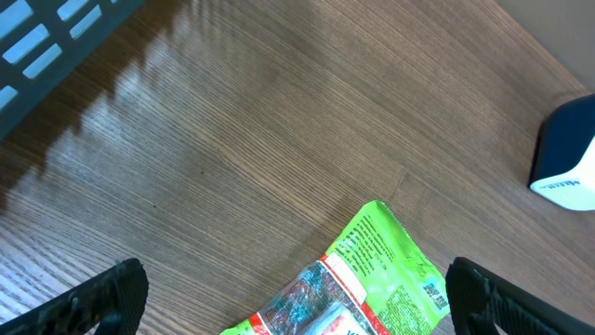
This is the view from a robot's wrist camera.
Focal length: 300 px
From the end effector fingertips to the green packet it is 19 centimetres.
